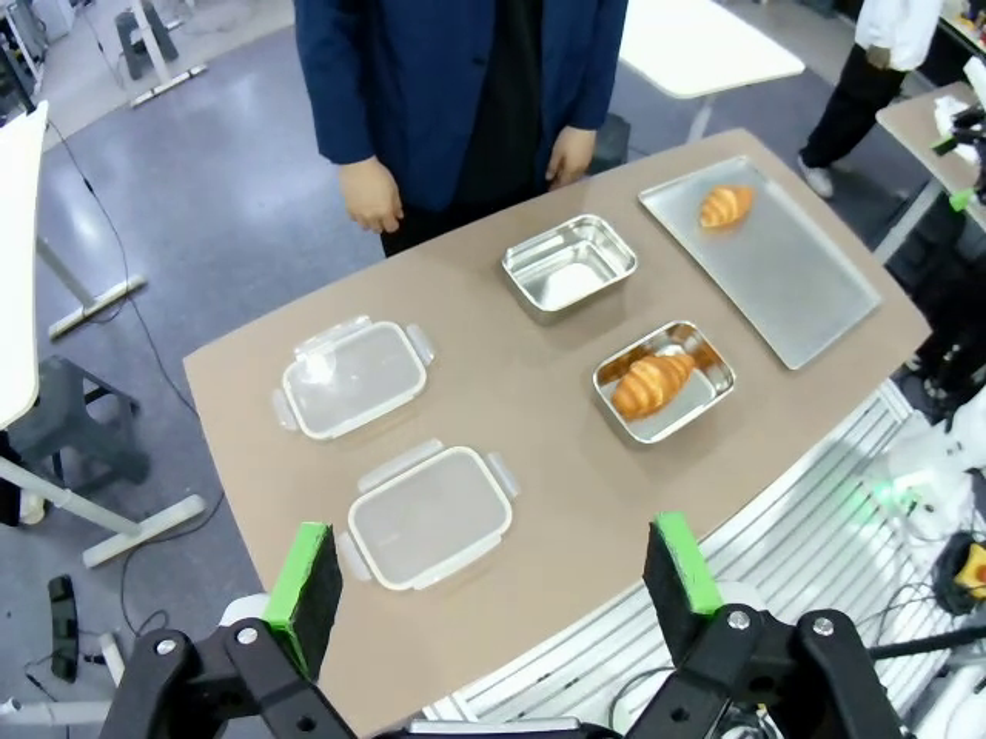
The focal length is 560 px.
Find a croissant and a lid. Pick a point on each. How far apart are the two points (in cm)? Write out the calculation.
Croissant: at (652, 381), depth ≈ 72.4 cm
Lid: at (436, 516), depth ≈ 68.1 cm
Gap in the image plane ≈ 32.9 cm
Depth gap = 72.4 - 68.1 = 4.3 cm
Straight-line distance = sqrt(gap in the image plane^2 + depth gap^2) = sqrt(32.9^2 + 4.3^2) = 33.2 cm
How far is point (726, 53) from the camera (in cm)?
123.9
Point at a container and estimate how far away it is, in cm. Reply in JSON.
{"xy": [714, 381], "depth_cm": 74.9}
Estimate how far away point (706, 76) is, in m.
1.166
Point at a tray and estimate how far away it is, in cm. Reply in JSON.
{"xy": [778, 268], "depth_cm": 88.5}
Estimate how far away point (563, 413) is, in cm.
75.2
